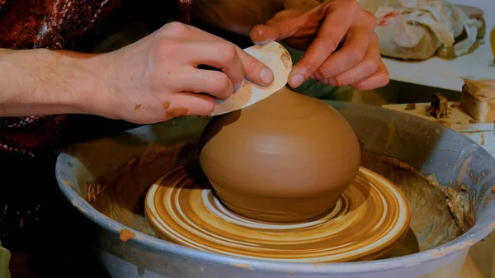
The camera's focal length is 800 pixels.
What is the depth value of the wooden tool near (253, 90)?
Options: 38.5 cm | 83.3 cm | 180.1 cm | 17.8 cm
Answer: 83.3 cm
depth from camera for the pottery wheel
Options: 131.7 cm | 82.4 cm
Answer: 82.4 cm
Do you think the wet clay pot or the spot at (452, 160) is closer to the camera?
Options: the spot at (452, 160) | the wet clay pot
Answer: the wet clay pot
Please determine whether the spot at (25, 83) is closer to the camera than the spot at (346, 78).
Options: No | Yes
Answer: Yes
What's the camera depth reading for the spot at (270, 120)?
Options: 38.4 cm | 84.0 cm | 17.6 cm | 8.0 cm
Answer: 84.0 cm
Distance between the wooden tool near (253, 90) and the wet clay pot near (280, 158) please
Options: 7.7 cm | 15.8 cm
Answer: 7.7 cm
